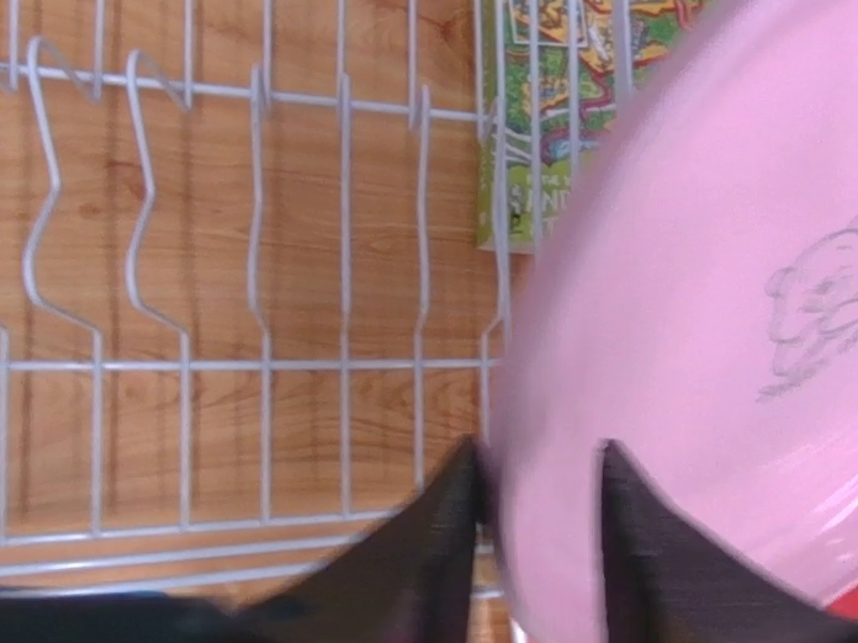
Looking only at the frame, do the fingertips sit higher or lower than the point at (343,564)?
Higher
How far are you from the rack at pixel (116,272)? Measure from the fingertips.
Approx. 0.244 m
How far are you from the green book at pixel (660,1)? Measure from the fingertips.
Approx. 0.324 m
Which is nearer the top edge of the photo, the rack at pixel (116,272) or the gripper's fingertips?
The rack at pixel (116,272)
